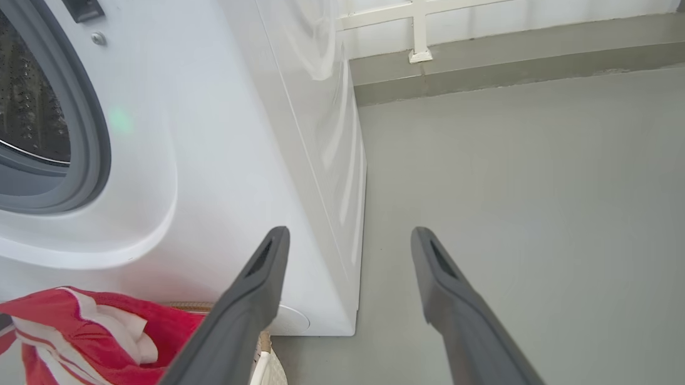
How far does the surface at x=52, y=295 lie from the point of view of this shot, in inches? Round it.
11in.
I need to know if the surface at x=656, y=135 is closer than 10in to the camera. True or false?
False.
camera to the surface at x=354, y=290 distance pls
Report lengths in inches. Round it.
19in.
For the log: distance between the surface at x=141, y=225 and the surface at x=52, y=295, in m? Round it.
0.10m.
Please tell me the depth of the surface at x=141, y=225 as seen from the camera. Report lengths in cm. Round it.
34cm.
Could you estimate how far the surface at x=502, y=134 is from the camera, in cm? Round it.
82cm.
